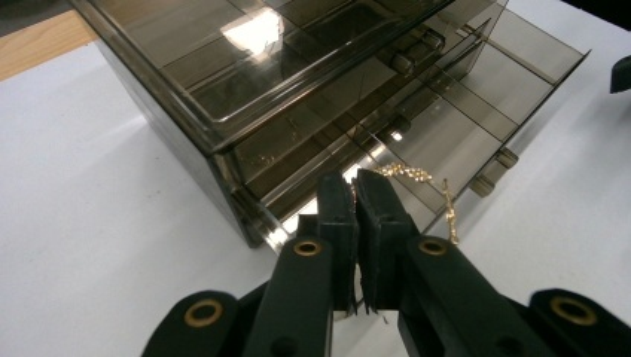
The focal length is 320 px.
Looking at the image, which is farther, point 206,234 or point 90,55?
point 90,55

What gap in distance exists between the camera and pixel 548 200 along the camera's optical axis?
22.2 centimetres

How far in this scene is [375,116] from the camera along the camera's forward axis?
199 mm

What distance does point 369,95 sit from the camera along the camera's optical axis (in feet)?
0.560

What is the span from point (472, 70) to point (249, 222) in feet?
0.789

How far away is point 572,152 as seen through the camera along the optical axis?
0.794 ft

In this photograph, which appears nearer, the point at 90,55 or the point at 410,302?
the point at 410,302

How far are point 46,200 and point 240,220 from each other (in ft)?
0.492

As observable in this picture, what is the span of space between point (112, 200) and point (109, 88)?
0.106 metres

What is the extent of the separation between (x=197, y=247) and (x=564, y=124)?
0.291 meters

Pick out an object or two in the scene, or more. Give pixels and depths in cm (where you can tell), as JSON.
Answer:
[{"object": "drawer", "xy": [478, 112], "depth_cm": 26.0}, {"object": "chain", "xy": [417, 177]}]

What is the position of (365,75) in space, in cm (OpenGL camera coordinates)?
(2.3, 4.9, -15.2)

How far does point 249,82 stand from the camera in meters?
0.128

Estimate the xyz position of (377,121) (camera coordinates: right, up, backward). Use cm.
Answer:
(4.0, 3.7, -20.9)

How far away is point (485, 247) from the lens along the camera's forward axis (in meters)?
0.204

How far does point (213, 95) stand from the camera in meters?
0.123

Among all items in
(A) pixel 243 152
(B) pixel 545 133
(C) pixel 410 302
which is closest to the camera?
(C) pixel 410 302

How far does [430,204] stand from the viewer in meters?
0.215
